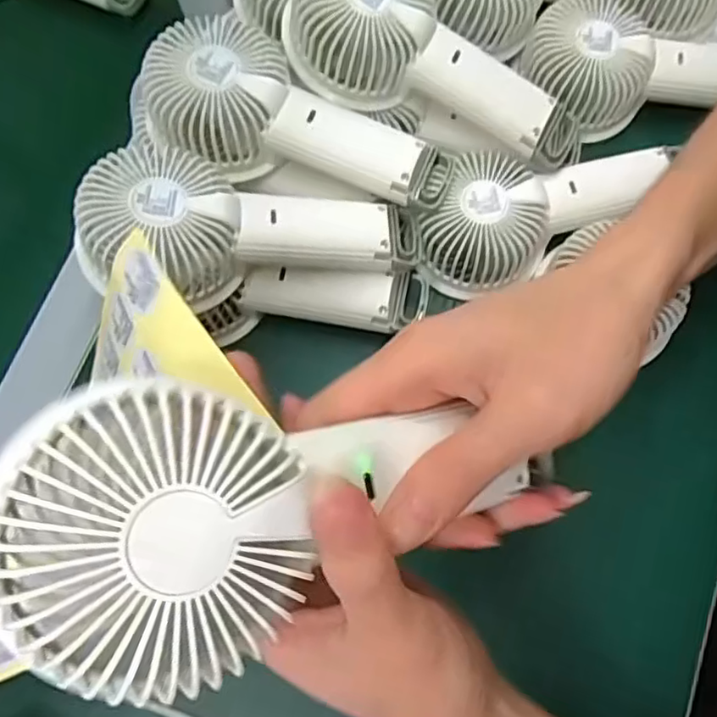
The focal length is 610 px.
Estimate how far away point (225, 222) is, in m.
0.322
